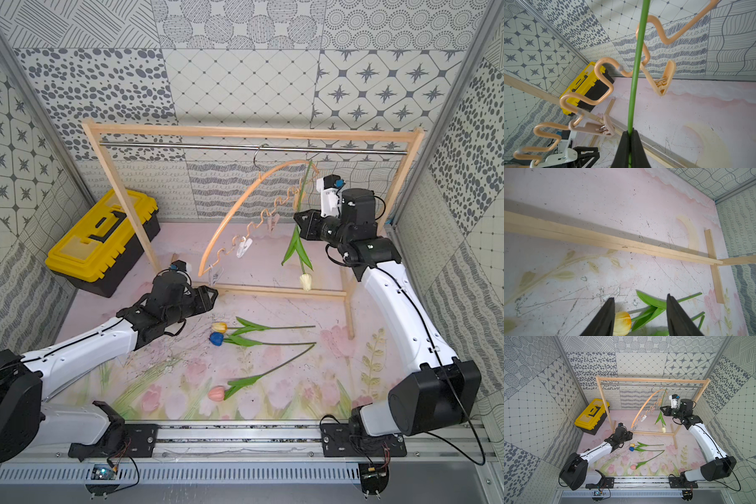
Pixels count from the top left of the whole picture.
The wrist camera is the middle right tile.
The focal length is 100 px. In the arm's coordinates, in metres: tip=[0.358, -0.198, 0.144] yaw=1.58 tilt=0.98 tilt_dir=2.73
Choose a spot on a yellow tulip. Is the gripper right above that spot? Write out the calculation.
Yellow tulip: at (622, 322)
Where the gripper would land: (606, 296)
Offset right in the picture ≈ 0.023 m
Offset up in the picture ≈ -0.035 m
Picture right, in the arm's axes = (cos(yaw), sin(yaw)) = (cos(1.58), sin(1.58)) = (-0.009, 1.000)
Picture up, in the arm's axes = (-sin(yaw), cos(yaw)) = (-1.000, -0.009)
Move = offset right · picture right + offset up · picture up = 0.023 · (-0.009, 1.000) + (-0.035) · (-1.000, -0.009) = (0.035, 0.023) m
Goal = tip + move = (0.358, -0.198) + (0.035, 0.023) = (0.393, -0.175) m
Distance to move = √(0.035² + 0.023²) = 0.042 m
Lined up (within 0.02 m)? 0.042 ≥ 0.02, so no
